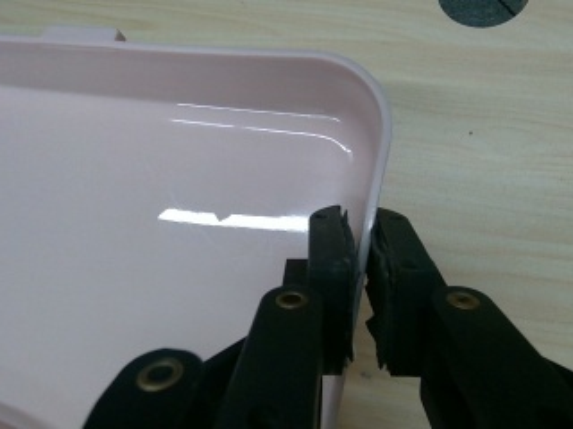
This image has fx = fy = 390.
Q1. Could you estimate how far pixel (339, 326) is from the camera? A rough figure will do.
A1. About 8 cm

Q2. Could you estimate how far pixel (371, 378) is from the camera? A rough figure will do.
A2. About 18 cm

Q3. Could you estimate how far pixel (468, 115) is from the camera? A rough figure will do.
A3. About 19 cm

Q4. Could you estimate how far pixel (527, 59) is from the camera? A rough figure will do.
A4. About 19 cm

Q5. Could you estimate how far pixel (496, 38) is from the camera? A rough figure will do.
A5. About 20 cm

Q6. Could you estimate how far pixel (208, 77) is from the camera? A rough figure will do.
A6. About 16 cm

